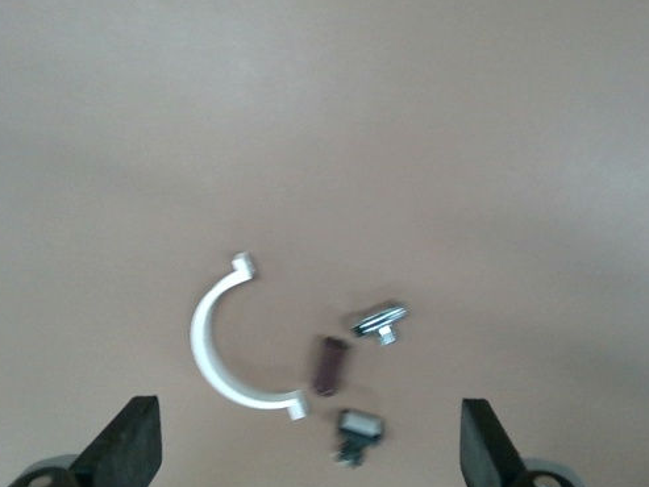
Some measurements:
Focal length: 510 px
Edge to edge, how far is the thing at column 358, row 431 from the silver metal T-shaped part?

About 9.1 centimetres.

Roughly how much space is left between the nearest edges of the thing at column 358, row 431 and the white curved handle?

About 3.6 centimetres.

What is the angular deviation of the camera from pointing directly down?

About 14°.

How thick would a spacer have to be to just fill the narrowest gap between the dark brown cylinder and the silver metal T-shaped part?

About 1.8 centimetres.

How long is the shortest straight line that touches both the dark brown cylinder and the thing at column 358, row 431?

About 3.1 centimetres.

